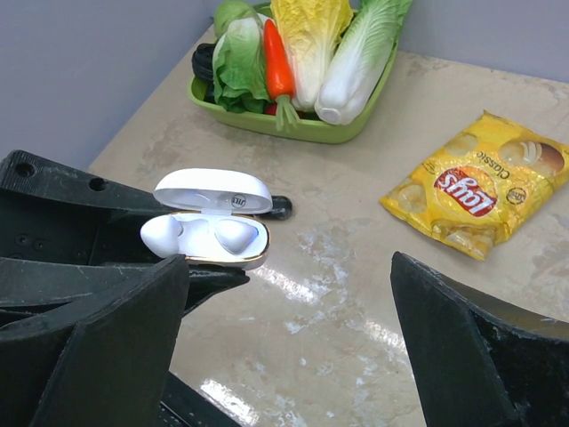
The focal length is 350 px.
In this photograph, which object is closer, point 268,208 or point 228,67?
point 268,208

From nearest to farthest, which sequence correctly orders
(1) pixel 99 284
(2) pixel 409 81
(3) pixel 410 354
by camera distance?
(3) pixel 410 354 < (1) pixel 99 284 < (2) pixel 409 81

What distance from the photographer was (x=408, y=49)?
0.676m

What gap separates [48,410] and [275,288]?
45.9 cm

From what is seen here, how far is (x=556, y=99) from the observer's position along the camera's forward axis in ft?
1.848

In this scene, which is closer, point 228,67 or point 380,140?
point 228,67

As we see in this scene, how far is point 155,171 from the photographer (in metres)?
0.678

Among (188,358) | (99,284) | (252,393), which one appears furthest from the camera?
(188,358)

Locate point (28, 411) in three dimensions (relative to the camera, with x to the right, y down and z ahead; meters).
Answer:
(-0.048, 0.035, 0.063)

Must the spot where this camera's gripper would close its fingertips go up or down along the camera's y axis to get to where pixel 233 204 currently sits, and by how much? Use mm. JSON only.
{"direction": "up", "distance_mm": 25}

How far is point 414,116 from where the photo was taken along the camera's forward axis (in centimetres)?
60.6

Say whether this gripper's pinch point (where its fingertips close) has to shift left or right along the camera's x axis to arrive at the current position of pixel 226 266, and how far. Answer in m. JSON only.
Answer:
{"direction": "left", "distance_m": 0.029}

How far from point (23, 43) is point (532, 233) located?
33.48 inches

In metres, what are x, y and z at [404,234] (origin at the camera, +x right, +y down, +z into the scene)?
(0.166, 0.023, 0.516)

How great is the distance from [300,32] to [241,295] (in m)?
0.408

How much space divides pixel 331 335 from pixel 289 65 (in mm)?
408

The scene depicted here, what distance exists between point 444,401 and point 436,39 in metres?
0.695

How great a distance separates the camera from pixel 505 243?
479 mm

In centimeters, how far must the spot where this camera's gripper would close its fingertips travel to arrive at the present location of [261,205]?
3.0

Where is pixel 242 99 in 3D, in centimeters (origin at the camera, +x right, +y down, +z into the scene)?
(-7.9, -19.3, 56.2)

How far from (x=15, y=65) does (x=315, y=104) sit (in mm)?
513

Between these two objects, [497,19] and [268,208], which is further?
[497,19]

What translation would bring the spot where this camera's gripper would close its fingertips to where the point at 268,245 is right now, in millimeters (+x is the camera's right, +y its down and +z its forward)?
(-9, -5, 12)

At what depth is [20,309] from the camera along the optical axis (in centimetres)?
15.1

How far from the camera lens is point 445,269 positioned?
1.579ft

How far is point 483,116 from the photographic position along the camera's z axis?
1.813 feet

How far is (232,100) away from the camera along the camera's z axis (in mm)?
556
